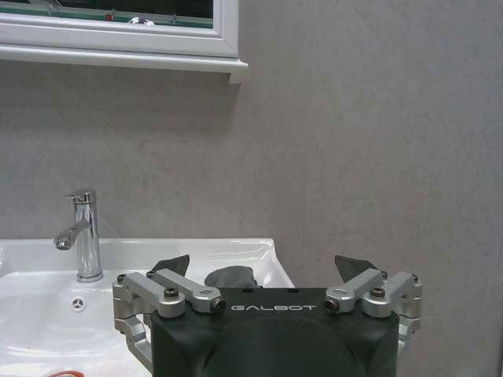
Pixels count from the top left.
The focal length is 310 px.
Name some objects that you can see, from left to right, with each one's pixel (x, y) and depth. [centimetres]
white sink: [51, 322]; 58.4 cm
chrome faucet: [84, 232]; 61.8 cm
gray cloth: [238, 276]; 57.0 cm

